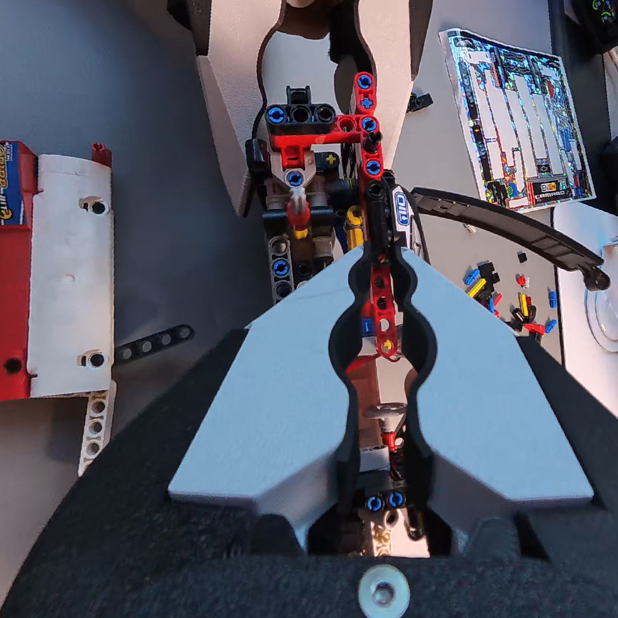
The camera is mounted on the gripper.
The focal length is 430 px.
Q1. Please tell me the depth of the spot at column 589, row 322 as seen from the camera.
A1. Roughly 38.9 centimeters.

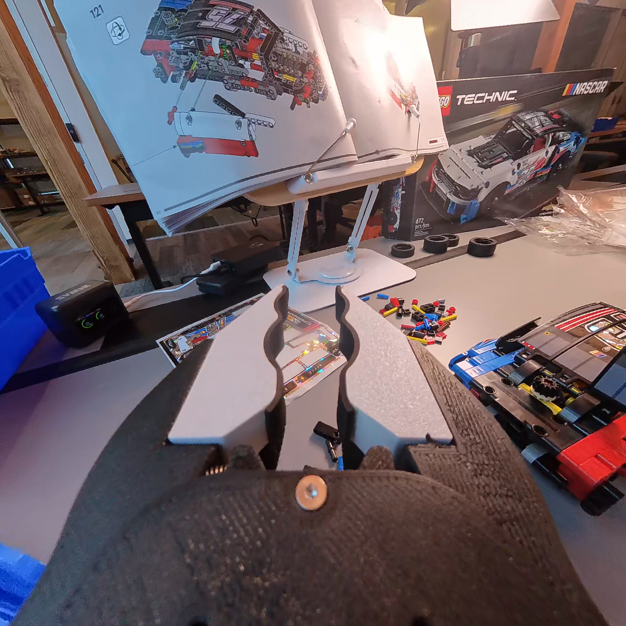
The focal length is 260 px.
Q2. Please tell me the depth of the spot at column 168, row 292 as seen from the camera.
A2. Roughly 44.5 centimeters.

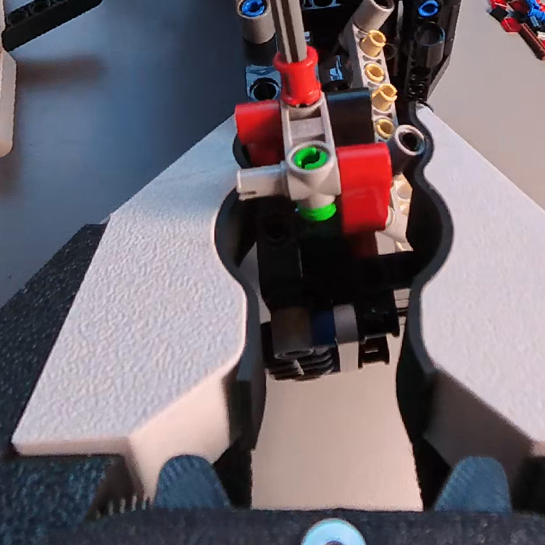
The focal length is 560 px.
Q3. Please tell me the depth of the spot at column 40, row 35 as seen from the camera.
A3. Roughly 20.6 centimeters.

